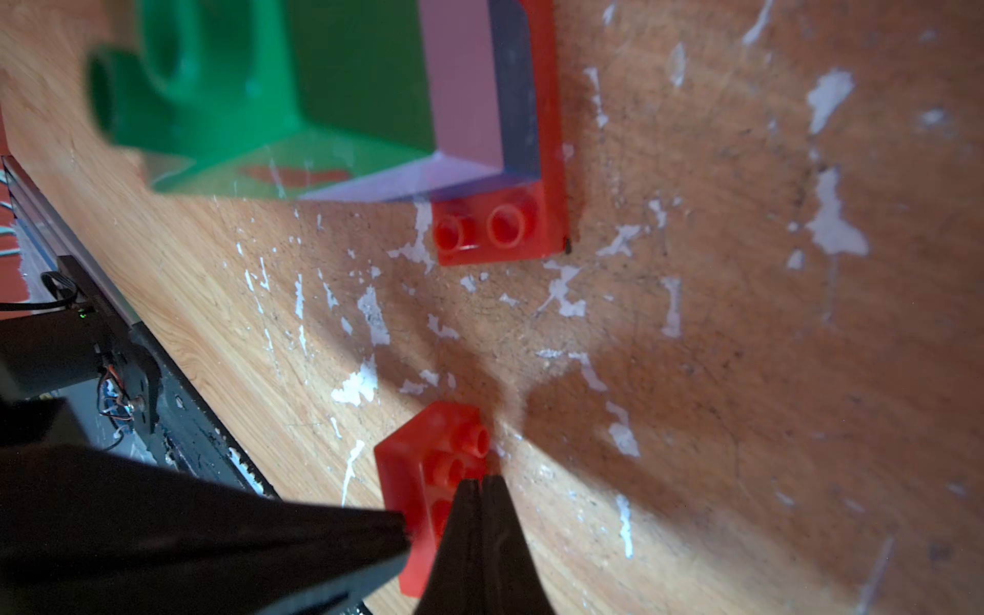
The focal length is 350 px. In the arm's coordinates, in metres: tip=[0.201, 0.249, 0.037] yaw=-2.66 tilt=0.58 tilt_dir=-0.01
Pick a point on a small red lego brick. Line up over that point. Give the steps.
Small red lego brick: at (435, 451)
Going straight down, the gripper lands at: (520, 449)
Offset right in the image: about -0.016 m
Offset up in the image: about 0.008 m
Image right, in the arm's axes = (cos(yaw), sin(yaw)) = (cos(-2.66), sin(-2.66)) = (-0.886, -0.463)
Image up, in the arm's axes = (-sin(yaw), cos(yaw)) = (0.463, -0.886)
Move = offset right * image right + offset up * image up = -0.016 * (-0.886, -0.463) + 0.008 * (0.463, -0.886) = (0.018, 0.000) m
Goal = tip + move = (0.201, 0.249) + (0.018, 0.000) = (0.219, 0.249) m
Distance to move = sqrt(0.018^2 + 0.000^2) = 0.018 m
Already lined up (within 0.02 m)? 0.018 < 0.02, so yes
